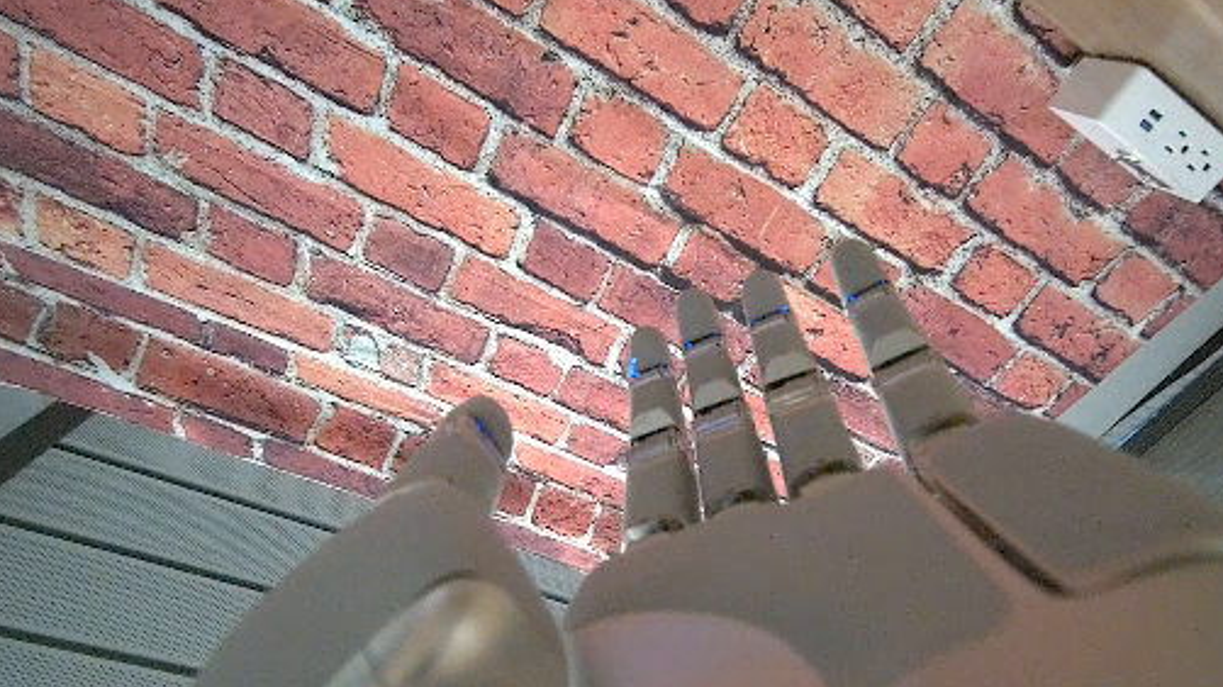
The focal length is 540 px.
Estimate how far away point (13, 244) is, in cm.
55.5
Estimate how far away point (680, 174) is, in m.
0.53
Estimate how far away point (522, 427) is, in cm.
70.2
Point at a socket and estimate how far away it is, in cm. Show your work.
Position in the image: (1119, 103)
Opposite edges: (1075, 68), (1217, 183)
Span in pixels = sqrt((1217 - 1075)**2 + (183 - 68)**2) = 183 px
Physical span ~ 15.0 cm
Distance from the camera = focal length * physical span / span in pixels = 540 * 15.0 / 183 = 44.3 cm
